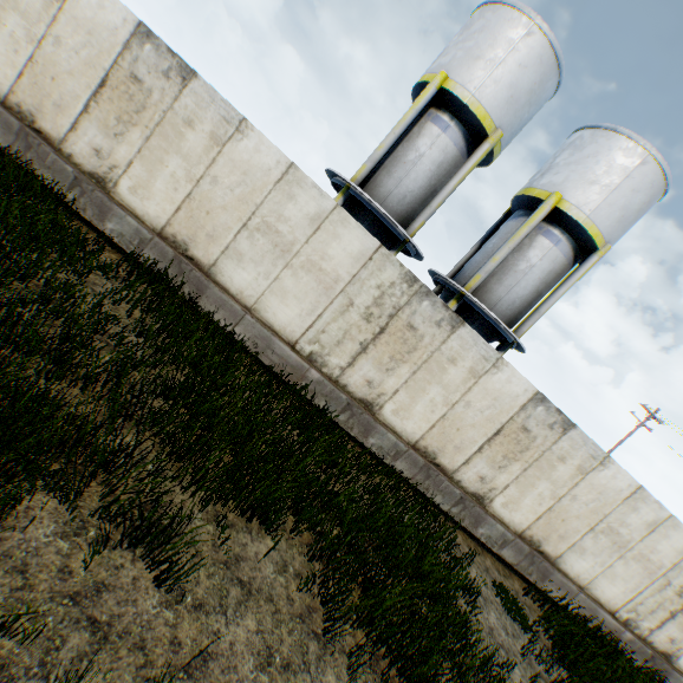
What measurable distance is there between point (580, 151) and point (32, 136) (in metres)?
16.2

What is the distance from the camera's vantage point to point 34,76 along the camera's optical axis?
716 cm

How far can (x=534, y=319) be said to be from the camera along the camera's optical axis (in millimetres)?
14380

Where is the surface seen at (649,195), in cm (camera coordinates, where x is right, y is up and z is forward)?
(1091, 519, 1337)

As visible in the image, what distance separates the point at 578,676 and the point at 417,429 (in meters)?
5.53

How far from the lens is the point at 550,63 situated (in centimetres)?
1240

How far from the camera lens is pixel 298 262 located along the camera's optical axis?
799 cm

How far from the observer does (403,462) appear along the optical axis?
9036 millimetres

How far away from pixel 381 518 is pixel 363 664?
84.3 inches

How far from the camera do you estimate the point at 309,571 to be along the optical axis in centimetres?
464

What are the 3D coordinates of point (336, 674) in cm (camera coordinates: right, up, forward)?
(-5, -330, 380)

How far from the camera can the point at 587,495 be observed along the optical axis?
931 cm

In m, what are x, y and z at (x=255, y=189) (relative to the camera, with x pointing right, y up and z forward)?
(-1.74, 3.10, 7.65)

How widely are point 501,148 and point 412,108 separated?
3692mm

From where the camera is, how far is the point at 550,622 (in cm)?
821

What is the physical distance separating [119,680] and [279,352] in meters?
6.17

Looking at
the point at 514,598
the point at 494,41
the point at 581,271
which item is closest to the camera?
the point at 514,598

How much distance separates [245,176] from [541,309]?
11.8m

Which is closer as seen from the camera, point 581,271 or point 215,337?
point 215,337

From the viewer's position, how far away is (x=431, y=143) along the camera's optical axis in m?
13.1

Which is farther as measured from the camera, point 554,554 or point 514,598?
point 554,554

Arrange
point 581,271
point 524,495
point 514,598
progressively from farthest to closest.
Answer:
point 581,271 → point 524,495 → point 514,598
